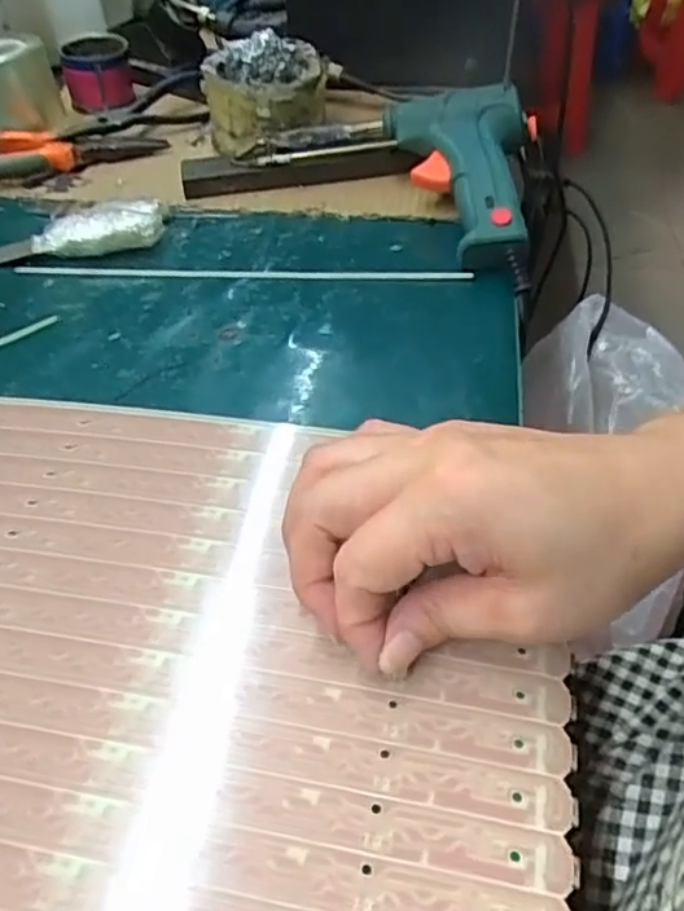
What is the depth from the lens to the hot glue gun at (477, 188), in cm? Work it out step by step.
Edges: (462, 88), (462, 268)
Actual span parallel to the image plane: about 11.3 cm
Apparent span = 268 - 88 = 180 px
Focal length: about 730 px
Depth = focal length * actual span / apparent span = 730 * 11.3 / 180 = 45.8 cm
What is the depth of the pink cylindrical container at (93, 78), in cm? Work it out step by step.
Edges: (95, 33), (95, 113)
Actual span parallel to the image plane: about 6.8 cm
Apparent span = 113 - 33 = 80 px
Depth = focal length * actual span / apparent span = 730 * 6.8 / 80 = 62.0 cm
